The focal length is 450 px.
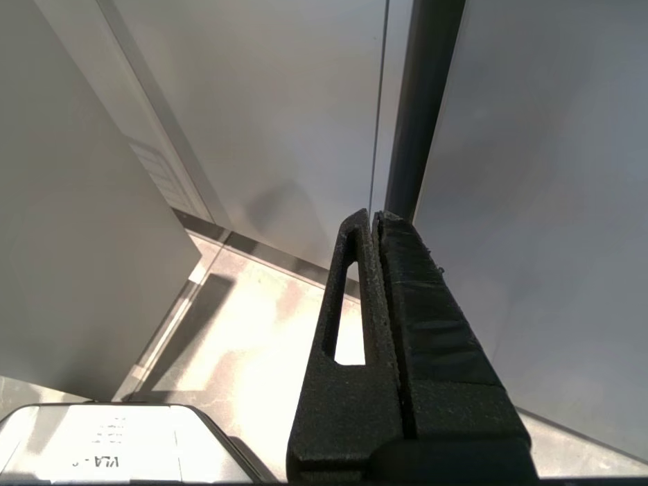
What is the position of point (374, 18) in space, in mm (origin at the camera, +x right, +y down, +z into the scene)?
(39, -172, 340)

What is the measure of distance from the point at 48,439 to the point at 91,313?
0.164 meters

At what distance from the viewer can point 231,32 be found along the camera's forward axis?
41.1cm

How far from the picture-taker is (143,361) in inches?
33.10

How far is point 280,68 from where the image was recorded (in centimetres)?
42.4

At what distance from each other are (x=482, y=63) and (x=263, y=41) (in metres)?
0.233

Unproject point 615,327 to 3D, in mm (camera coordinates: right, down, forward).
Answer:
(254, 74, 376)

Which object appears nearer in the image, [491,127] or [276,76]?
[491,127]

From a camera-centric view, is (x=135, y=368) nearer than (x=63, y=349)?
No

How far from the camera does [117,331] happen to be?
2.257ft

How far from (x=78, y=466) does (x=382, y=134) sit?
1.772 ft

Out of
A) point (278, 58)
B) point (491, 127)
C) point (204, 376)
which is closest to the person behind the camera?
point (491, 127)

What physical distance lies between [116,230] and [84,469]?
298mm

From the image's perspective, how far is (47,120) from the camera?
1.453ft

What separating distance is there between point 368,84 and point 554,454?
72.4cm

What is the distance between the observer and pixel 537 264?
35.7cm

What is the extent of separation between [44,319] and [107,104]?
0.296m

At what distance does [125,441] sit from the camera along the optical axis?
566mm

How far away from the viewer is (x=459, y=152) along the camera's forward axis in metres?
0.301

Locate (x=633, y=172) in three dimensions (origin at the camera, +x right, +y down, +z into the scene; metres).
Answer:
(0.177, -0.040, 0.246)

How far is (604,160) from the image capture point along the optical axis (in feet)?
0.815

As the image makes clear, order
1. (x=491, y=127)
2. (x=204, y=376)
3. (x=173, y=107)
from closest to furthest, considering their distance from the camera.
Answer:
(x=491, y=127) → (x=173, y=107) → (x=204, y=376)

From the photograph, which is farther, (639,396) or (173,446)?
(173,446)
